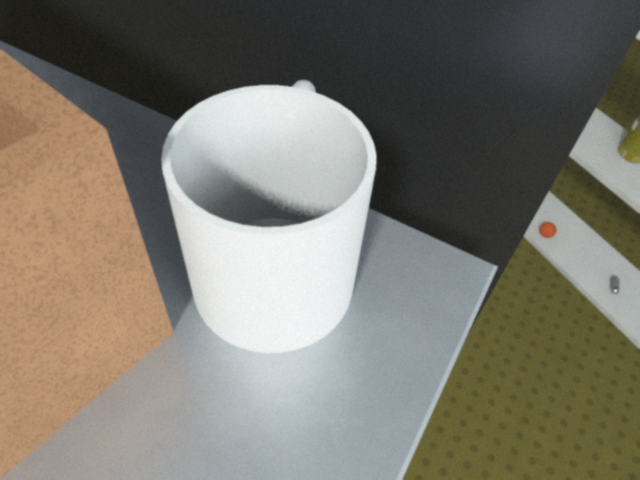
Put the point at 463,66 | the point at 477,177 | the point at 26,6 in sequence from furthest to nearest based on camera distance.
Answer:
the point at 26,6, the point at 477,177, the point at 463,66

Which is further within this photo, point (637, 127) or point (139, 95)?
point (637, 127)

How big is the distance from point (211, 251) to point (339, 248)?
46mm

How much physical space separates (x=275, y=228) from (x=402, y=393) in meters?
0.104

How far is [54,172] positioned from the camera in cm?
14.9

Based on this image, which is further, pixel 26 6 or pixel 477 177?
pixel 26 6

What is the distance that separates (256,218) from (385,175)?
15.0 cm

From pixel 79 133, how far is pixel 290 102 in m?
0.097

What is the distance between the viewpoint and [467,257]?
28.4 cm

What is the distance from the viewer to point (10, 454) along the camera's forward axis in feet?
0.670

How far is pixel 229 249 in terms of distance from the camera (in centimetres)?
18.7

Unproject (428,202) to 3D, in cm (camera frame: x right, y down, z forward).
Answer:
(8.0, -2.8, 40.3)

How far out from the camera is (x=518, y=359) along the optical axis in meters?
1.252

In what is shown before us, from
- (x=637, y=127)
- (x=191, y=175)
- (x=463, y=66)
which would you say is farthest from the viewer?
(x=637, y=127)

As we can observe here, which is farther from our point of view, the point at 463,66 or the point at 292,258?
the point at 463,66

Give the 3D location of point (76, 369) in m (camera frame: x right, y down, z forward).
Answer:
(-0.092, 0.049, 0.207)

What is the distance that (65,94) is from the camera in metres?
0.346

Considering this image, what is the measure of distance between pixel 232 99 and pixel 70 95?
0.177 m

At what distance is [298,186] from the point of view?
26.6cm

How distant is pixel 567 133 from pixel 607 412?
1.091m

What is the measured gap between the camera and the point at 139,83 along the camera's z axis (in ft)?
1.583

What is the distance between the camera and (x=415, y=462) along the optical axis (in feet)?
3.610

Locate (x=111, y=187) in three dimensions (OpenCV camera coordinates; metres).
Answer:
(-0.064, -0.016, 0.169)
